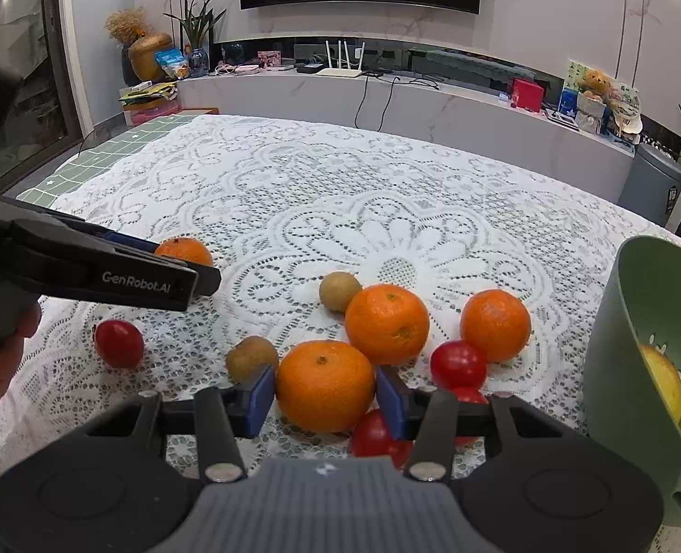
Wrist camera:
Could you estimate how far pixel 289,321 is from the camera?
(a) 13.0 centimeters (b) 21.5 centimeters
b
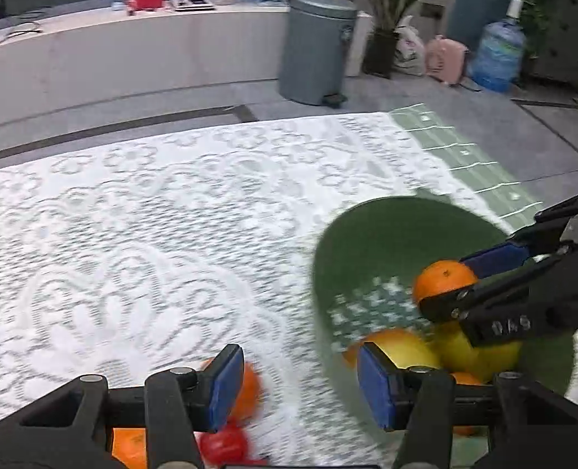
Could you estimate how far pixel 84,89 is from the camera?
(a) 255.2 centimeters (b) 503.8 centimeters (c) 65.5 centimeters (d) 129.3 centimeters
d
